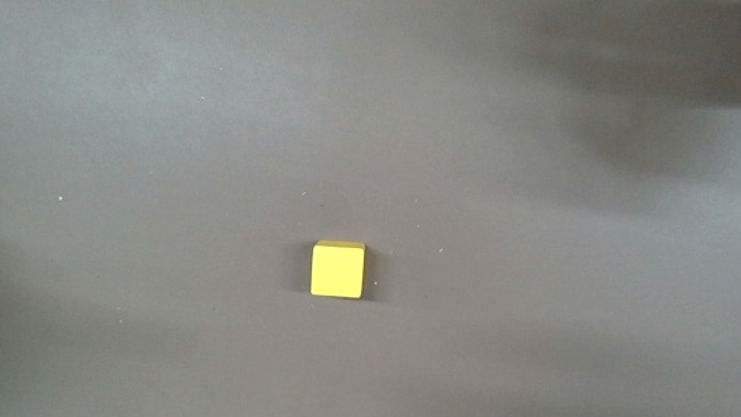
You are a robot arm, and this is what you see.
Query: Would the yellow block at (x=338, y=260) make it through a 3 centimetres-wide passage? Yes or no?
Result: no
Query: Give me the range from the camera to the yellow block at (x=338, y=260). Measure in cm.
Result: 51.4 centimetres
